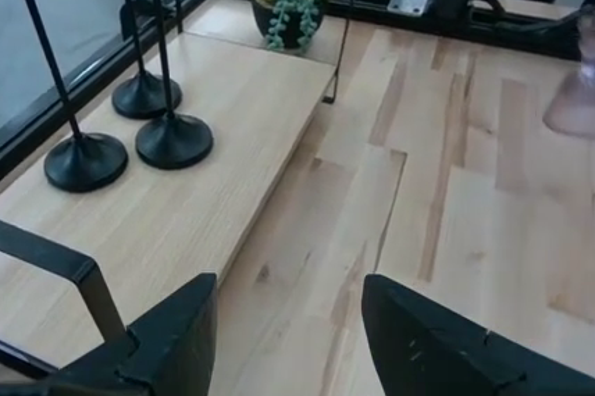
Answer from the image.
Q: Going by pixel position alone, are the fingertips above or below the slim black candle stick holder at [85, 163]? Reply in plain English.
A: In the image, the fingertips are below the slim black candle stick holder at [85, 163].
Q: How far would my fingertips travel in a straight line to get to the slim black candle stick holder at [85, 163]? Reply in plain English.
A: approx 12 inches
